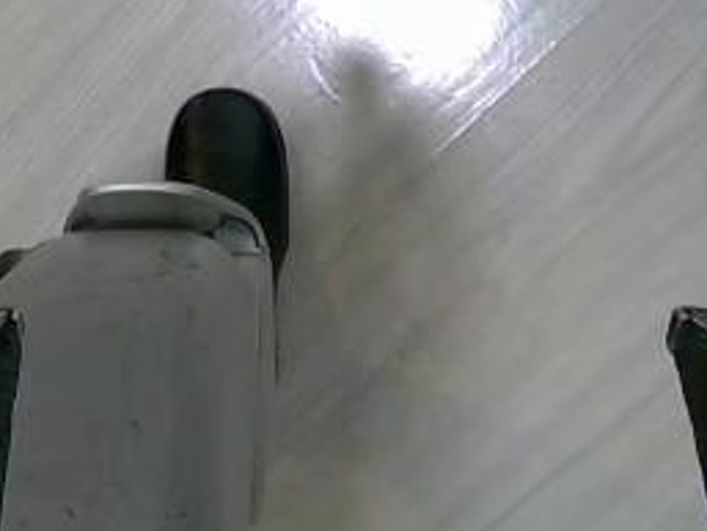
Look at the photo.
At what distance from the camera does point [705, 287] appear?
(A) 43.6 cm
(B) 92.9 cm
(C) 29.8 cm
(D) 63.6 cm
D
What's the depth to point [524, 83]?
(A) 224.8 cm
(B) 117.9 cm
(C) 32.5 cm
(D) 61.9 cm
D
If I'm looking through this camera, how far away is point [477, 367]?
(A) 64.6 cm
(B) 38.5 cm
A
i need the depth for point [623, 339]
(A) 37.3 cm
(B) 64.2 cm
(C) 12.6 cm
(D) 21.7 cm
B
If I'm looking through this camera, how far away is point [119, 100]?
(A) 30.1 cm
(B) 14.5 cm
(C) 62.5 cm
C
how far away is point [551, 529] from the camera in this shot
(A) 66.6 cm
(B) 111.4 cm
A
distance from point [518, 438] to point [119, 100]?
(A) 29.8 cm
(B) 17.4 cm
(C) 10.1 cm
A
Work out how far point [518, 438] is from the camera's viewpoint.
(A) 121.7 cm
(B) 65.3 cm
B
